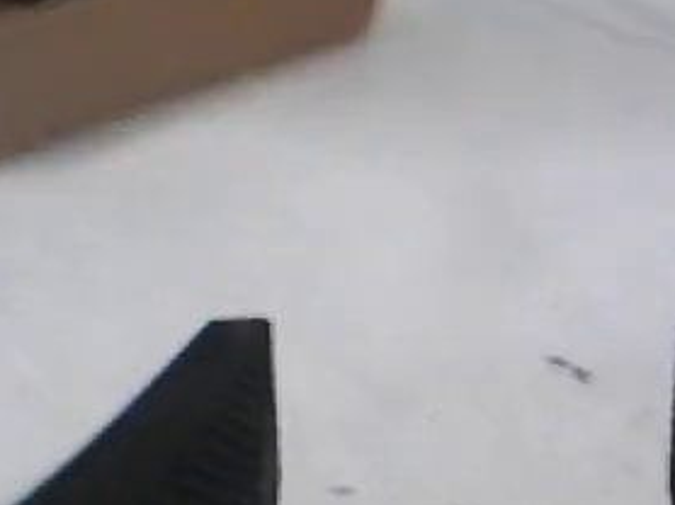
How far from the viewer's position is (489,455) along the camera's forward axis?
12.44 inches

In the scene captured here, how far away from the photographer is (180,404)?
10.1 cm

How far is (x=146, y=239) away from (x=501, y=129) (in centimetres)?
13.9

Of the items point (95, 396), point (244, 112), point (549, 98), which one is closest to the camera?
point (95, 396)

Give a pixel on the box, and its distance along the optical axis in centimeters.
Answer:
(168,49), 35.2 centimeters

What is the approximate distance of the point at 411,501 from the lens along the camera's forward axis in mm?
300

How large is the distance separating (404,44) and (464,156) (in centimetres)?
5.8

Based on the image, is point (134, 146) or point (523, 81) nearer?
point (134, 146)

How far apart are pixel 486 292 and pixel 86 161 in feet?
0.395

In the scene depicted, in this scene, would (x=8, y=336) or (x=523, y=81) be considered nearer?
(x=8, y=336)

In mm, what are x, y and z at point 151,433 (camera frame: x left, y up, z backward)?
(14, -13, -96)

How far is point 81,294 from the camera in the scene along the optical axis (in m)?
0.314

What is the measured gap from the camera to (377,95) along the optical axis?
40.4 cm

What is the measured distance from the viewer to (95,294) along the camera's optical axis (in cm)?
31.5

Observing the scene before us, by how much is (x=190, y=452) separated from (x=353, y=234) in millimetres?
264

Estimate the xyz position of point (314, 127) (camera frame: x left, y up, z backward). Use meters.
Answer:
(0.008, 0.040, -0.384)

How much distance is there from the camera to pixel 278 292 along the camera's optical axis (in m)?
0.333

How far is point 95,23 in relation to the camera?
324 millimetres
